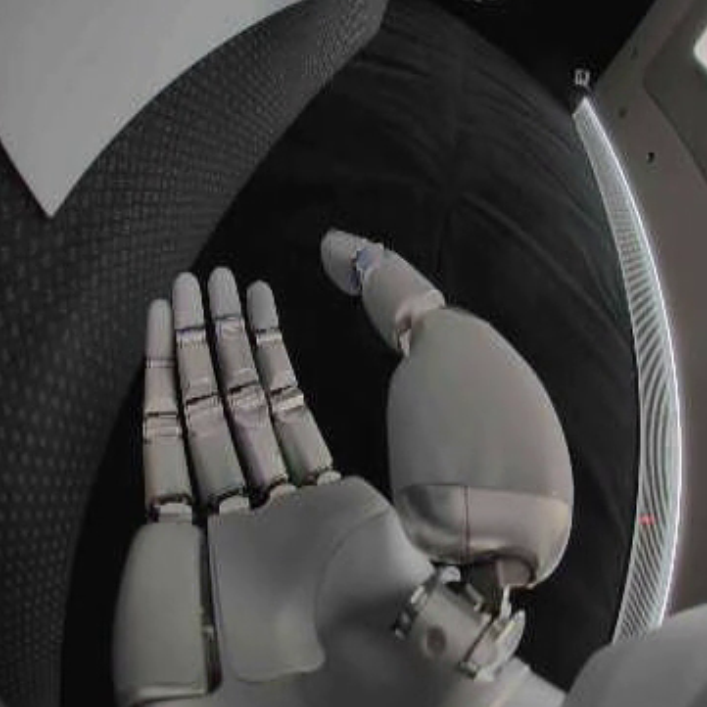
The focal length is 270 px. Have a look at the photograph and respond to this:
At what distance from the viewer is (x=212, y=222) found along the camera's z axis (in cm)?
24.2

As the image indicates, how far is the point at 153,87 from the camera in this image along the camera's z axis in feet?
0.306

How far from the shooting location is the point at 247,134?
0.221m

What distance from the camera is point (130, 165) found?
107 mm

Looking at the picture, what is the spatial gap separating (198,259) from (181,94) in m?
0.148

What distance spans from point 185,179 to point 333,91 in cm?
30.3

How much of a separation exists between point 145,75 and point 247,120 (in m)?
0.142

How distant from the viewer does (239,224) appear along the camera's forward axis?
0.262m

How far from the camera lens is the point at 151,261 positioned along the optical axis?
0.170 meters

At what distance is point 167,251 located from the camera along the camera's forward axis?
0.609ft

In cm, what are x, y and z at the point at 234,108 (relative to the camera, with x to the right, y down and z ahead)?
(-10.6, -17.4, 17.9)

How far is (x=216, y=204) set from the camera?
0.233m

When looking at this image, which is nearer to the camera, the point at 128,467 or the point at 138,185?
the point at 138,185

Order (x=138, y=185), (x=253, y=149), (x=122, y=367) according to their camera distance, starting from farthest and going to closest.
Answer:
1. (x=253, y=149)
2. (x=122, y=367)
3. (x=138, y=185)

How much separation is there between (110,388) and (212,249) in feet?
0.505

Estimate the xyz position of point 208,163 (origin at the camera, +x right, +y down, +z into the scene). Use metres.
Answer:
(-0.128, -0.134, 0.187)

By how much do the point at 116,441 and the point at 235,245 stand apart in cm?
20.7

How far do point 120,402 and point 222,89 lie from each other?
23.8cm

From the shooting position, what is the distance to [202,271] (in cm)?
25.2

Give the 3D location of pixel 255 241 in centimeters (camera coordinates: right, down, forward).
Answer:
(-10.9, -9.9, 27.0)

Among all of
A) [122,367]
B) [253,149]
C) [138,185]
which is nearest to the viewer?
[138,185]

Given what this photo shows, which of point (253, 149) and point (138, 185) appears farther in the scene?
point (253, 149)
